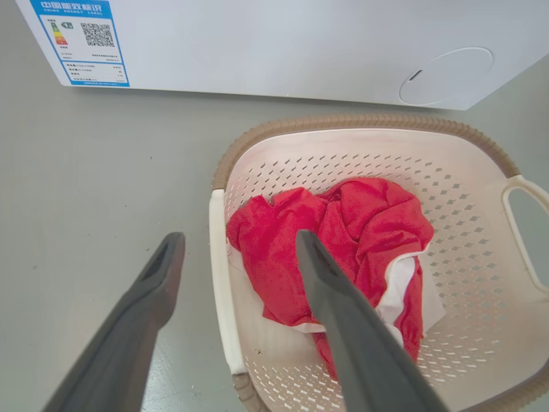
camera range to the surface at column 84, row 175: 0.307 m.
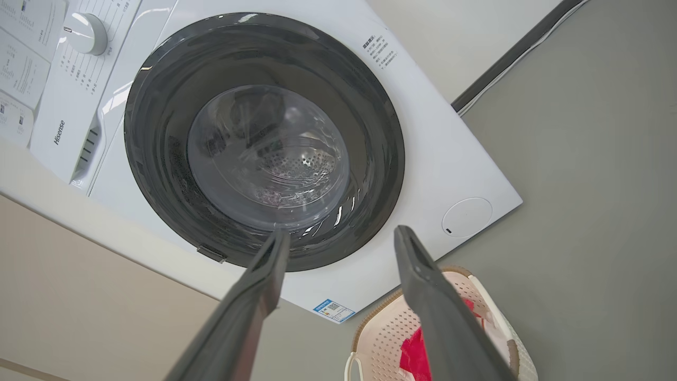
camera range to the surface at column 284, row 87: 0.405 m.
